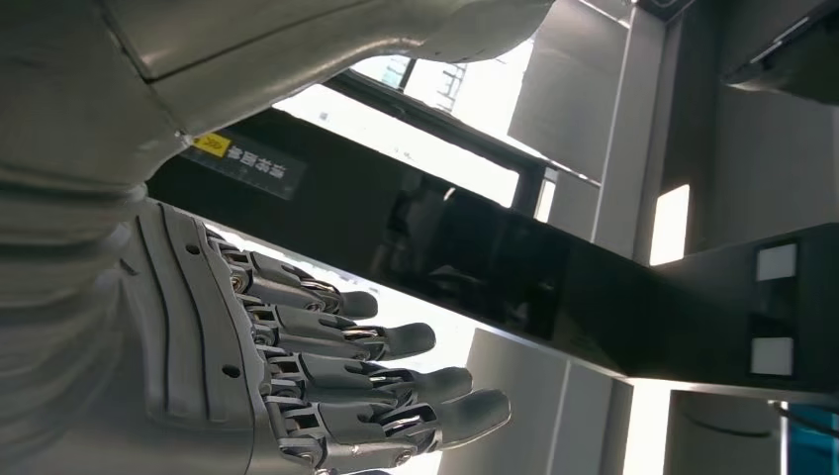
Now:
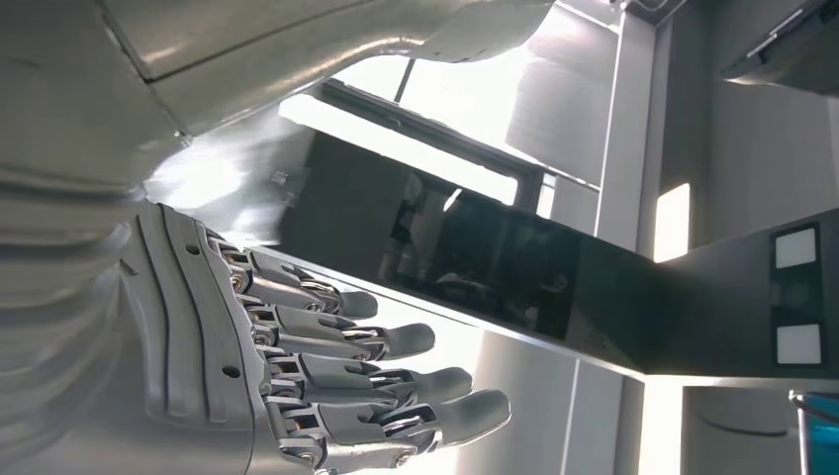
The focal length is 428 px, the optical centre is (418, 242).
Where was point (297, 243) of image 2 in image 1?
[289, 235]
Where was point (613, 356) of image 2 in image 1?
[598, 358]
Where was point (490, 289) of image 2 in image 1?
[479, 288]
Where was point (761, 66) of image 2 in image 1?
[764, 73]
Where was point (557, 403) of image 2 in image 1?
[548, 395]
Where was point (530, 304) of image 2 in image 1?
[521, 302]
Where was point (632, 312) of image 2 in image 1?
[618, 315]
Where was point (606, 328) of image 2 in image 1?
[592, 330]
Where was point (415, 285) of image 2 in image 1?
[407, 279]
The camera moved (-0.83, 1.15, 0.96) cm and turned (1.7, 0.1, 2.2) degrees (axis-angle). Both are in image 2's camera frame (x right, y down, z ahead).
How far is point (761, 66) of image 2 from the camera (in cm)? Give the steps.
Match in image 1: (764, 73)
Lens distortion: small
Corrected for the turn = (764, 73) rotated by (-1.7, -0.1, -2.2) degrees = (752, 75)
Disparity in x = 752 - 761 = -9 px, too small to triangulate
Depth: about 82.3 cm
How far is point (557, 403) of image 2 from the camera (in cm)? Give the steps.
Match in image 1: (548, 395)
Lens distortion: small
Corrected for the turn = (548, 395) rotated by (-1.7, -0.1, -2.2) degrees = (555, 404)
Disparity in x = 555 - 557 = -2 px, too small to triangulate
Depth: about 191.7 cm
